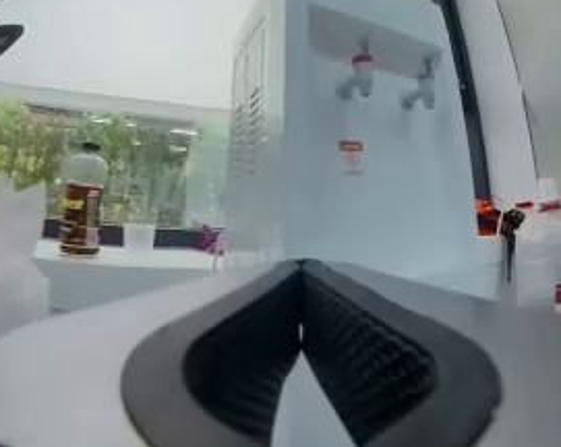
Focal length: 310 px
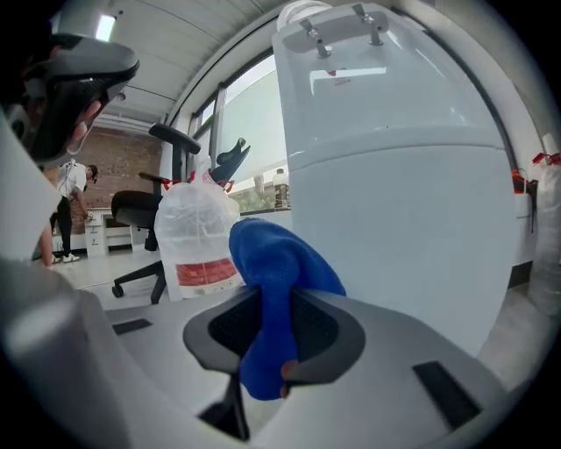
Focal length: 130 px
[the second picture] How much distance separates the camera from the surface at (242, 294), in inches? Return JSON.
{"answer_in": 3.3}
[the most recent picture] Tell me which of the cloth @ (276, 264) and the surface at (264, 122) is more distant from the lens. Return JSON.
{"answer": "surface at (264, 122)"}
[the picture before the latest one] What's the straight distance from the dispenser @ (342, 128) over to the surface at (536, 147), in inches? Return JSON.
{"answer_in": 48.4}
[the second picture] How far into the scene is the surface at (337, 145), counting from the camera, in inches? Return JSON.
{"answer_in": 5.0}
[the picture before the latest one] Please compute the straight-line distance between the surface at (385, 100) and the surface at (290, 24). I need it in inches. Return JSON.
{"answer_in": 6.8}
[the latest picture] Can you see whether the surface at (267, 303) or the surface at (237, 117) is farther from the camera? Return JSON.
{"answer": "surface at (237, 117)"}
